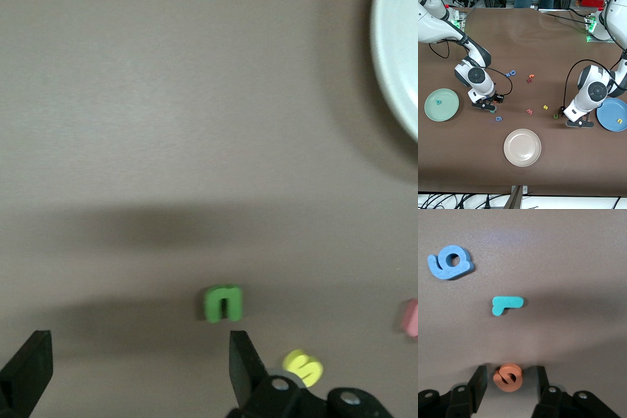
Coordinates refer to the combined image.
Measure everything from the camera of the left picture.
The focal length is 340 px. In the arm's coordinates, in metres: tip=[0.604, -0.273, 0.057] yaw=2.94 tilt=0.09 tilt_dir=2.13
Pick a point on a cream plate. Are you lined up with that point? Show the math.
Cream plate: at (403, 78)
Going straight down, the gripper lands at: (141, 289)
Offset right in the picture ~ 0.172 m
Offset up in the picture ~ 0.135 m
Picture right, in the arm's axes = (cos(yaw), sin(yaw)) = (cos(2.94), sin(2.94)) = (-0.980, 0.200)
Picture up, in the arm's axes = (-sin(yaw), cos(yaw)) = (-0.200, -0.980)
Move = offset right * picture right + offset up * picture up = 0.172 * (-0.980, 0.200) + 0.135 * (-0.200, -0.980) = (-0.196, -0.098) m
New position = tip + move = (0.604, -0.273) + (-0.196, -0.098) = (0.408, -0.371) m
Length of the move = sqrt((-0.196)**2 + (-0.098)**2) = 0.219 m
Lined up (within 0.02 m)? 0.219 >= 0.02, so no
